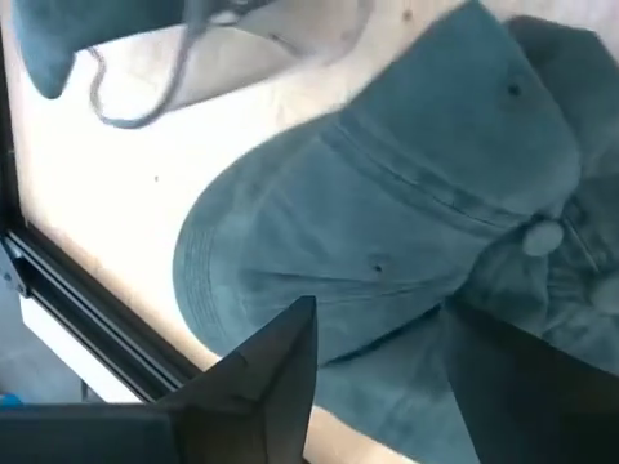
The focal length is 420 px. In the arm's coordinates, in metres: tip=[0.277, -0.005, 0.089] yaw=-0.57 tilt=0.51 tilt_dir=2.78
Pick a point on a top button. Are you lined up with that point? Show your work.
Top button: pixel (543, 233)
Going straight down, the gripper lands at: (393, 282)
Offset right in the image ≈ 0.036 m
Offset up in the image ≈ 0.011 m
Image right, in the arm's axes = (cos(yaw), sin(yaw)) = (cos(-0.57), sin(-0.57)) = (0.842, -0.540)
Image up, in the arm's axes = (-sin(yaw), cos(yaw)) = (0.540, 0.842)
Move = offset right × image right + offset up × image up = 0.036 × (0.842, -0.540) + 0.011 × (0.540, 0.842) = (0.036, -0.010) m
Goal = tip + move = (0.277, -0.005) + (0.036, -0.010) = (0.313, -0.015) m
Length of the move = √(0.036² + (-0.010)²) = 0.037 m
Lined up (within 0.02 m)? 0.037 ≥ 0.02, so no
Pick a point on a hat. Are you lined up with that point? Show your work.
Hat: pixel (353, 214)
Going straight down, the gripper lands at: (393, 282)
Offset right in the image ≈ -0.013 m
Offset up in the image ≈ 0.019 m
Image right, in the arm's axes = (cos(yaw), sin(yaw)) = (cos(-0.57), sin(-0.57)) = (0.842, -0.540)
Image up, in the arm's axes = (-sin(yaw), cos(yaw)) = (0.540, 0.842)
Move = offset right × image right + offset up × image up = -0.013 × (0.842, -0.540) + 0.019 × (0.540, 0.842) = (-0.001, 0.023) m
Goal = tip + move = (0.277, -0.005) + (-0.001, 0.023) = (0.276, 0.018) m
Length of the move = √((-0.001)² + 0.023²) = 0.023 m
Lined up (within 0.02 m)? 0.023 ≥ 0.02, so no
